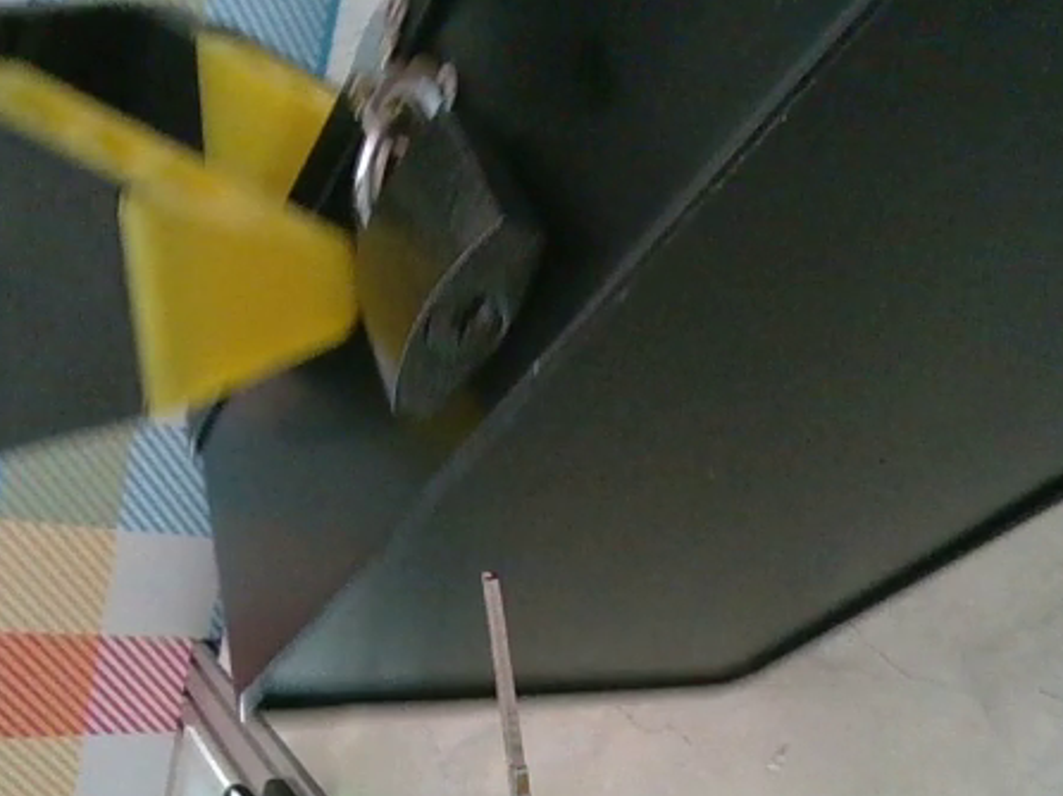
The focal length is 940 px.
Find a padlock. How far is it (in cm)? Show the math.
Location: (449, 244)
Edges: (384, 375), (494, 155)
Size in the image = √((494 - 384)² + (375 - 155)²) = 246 px
True size ≈ 3.3 cm
Distance = focal length · true size / size in the image = 940 · 3.3 / 246 = 12.6 cm
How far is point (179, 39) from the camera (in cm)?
20.3
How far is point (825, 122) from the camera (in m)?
0.100
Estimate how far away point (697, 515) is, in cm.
17.5
